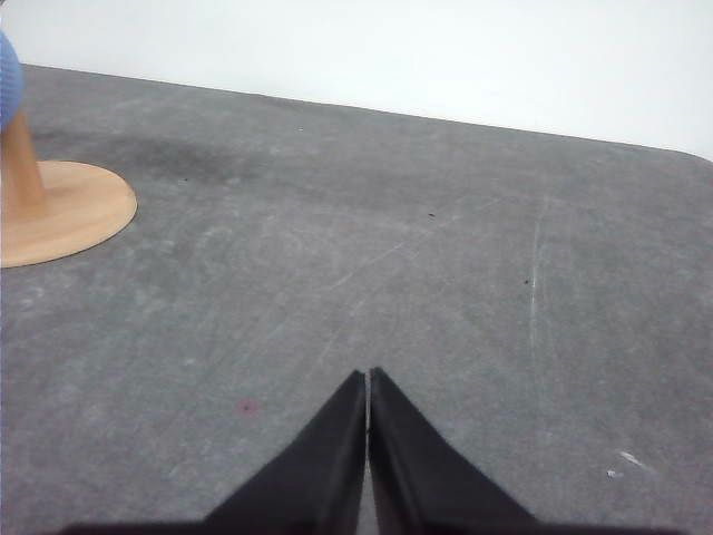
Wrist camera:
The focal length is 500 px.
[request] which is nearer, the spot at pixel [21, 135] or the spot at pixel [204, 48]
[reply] The spot at pixel [21, 135].
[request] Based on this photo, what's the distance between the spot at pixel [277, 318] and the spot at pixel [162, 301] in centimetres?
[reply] Roughly 7.3 cm.
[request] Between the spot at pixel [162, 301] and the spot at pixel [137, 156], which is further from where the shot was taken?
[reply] The spot at pixel [137, 156].
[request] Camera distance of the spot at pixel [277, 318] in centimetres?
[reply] Roughly 31.5 cm.
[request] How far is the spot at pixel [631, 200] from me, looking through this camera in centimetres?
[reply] Roughly 53.1 cm.
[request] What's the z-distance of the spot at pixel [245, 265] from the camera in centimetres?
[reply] Roughly 35.9 cm.
